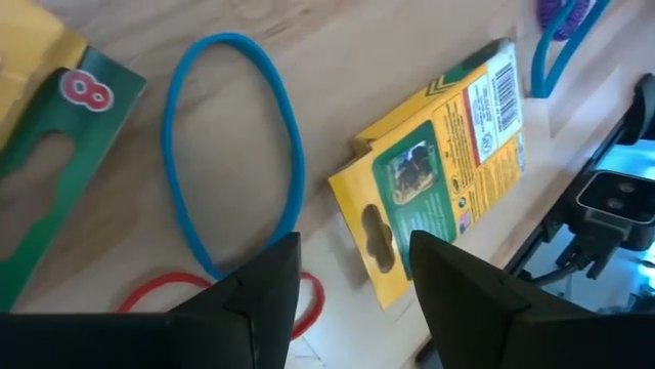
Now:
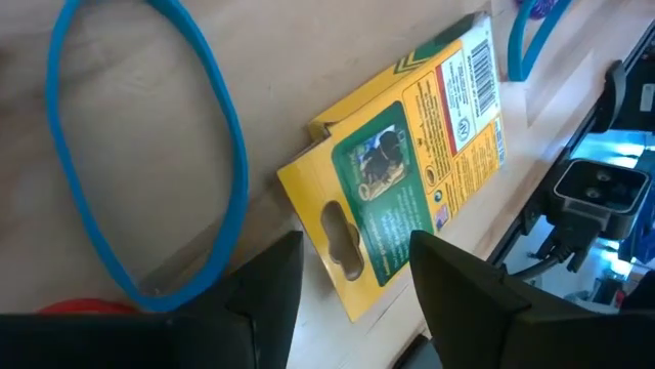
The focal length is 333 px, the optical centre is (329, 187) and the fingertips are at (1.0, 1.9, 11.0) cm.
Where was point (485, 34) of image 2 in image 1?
[509, 58]
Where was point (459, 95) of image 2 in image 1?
[483, 114]
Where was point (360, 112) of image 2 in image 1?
[397, 130]
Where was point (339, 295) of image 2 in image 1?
[373, 285]
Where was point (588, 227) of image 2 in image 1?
[610, 236]
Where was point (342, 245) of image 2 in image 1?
[376, 242]
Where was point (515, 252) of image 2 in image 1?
[536, 258]
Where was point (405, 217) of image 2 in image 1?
[432, 220]
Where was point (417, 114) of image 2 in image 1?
[444, 131]
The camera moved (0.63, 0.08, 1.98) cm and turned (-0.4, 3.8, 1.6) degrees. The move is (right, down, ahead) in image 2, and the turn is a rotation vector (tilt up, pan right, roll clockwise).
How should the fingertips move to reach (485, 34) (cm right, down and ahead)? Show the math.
Match in image 1: (509, 58)
Lens distortion: small
Without the rotation = (509, 58) rotated by (0.4, -3.8, -1.6) degrees = (478, 55)
Shift in y = 55 - 34 = 21 px
Pixels from centre = 55 - 187 = -132 px
Depth = (focal length × move down - pixels from centre × move ahead) / shift = (333 × 0.08 - (-132) × 1.98) / 21 = (26.64 - (-261.36)) / 21 = 288 / 21 = 13.7 cm
Right of the camera = (x - centre x) × depth / focal length = (485 - 329) × 13.7 / 333 = 6.4 cm
Down from the camera = (y - centre y) × depth / focal length = (34 - 187) × 13.7 / 333 = -6.3 cm
Offset = (right, down, depth) - fingertips = (6.4, -6.3, 13.7) - (1.0, 1.9, 11.0) = (5.4, -8.2, 2.7) cm
Between the fingers? no
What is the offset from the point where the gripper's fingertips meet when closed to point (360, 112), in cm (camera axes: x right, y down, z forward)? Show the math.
Match in image 1: (397, 130)
Lens distortion: small
Without the rotation = (397, 130) rotated by (0.4, -3.8, -1.6) degrees = (373, 127)
Shift in y = 127 - 112 = 15 px
Pixels from centre = 127 - 187 = -60 px
Depth = (focal length × move down - pixels from centre × move ahead) / shift = (333 × 0.08 - (-60) × 1.98) / 15 = (26.64 - (-118.8)) / 15 = 145.44 / 15 = 9.7 cm
Right of the camera = (x - centre x) × depth / focal length = (360 - 329) × 9.7 / 333 = 0.9 cm
Down from the camera = (y - centre y) × depth / focal length = (112 - 187) × 9.7 / 333 = -2.2 cm
Offset = (right, down, depth) - fingertips = (0.9, -2.2, 9.7) - (1.0, 1.9, 11.0) = (-0.1, -4.1, -1.3) cm
Between the fingers? no
